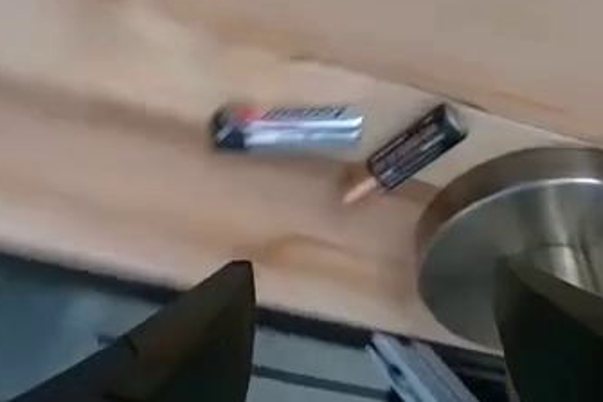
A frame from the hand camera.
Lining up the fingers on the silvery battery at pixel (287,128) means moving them 1in left and 0in up.
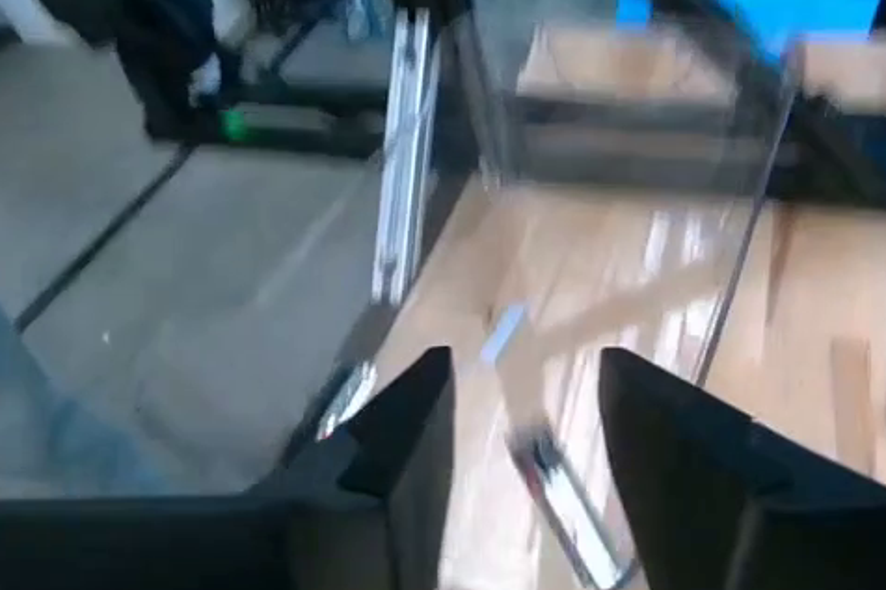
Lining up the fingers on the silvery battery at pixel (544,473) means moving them 1in right and 5in down.
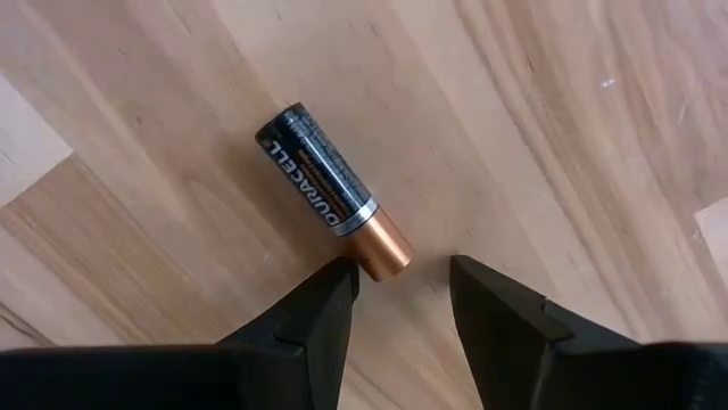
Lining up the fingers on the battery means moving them 1in left and 1in up.
